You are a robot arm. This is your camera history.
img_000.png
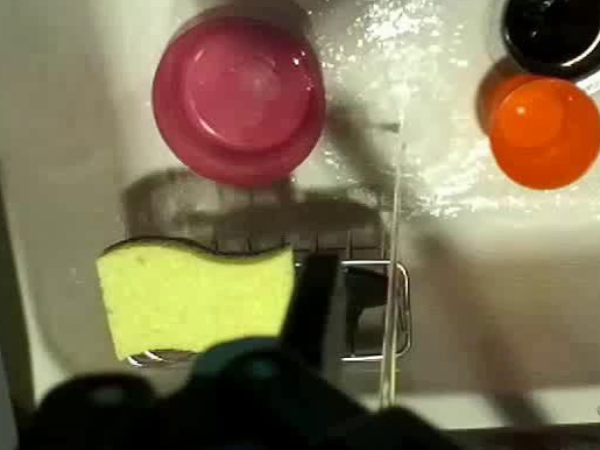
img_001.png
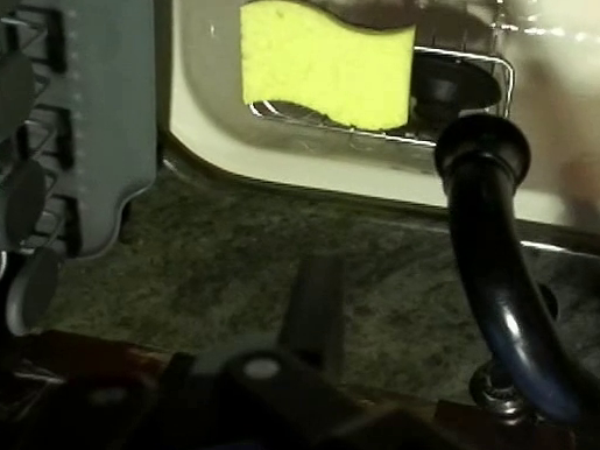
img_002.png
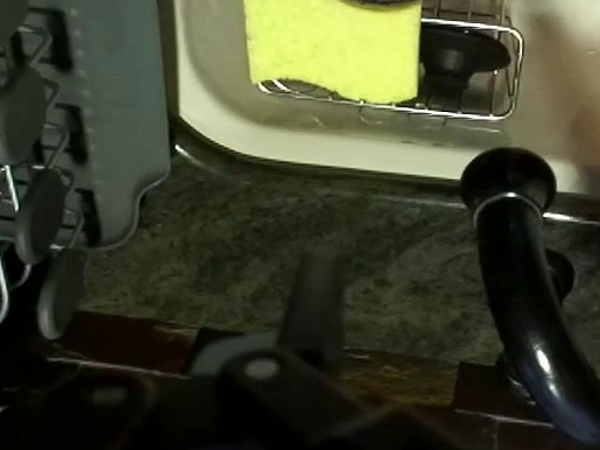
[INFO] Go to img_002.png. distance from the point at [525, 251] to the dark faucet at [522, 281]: 1.1 cm
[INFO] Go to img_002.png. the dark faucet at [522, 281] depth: 26.8 cm
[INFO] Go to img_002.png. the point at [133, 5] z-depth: 48.9 cm
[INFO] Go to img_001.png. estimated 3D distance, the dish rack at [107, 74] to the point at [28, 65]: 7.5 cm
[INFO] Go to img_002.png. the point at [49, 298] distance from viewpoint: 49.3 cm
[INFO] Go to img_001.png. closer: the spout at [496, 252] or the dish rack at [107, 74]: the spout
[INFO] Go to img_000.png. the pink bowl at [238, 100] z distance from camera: 62.3 cm
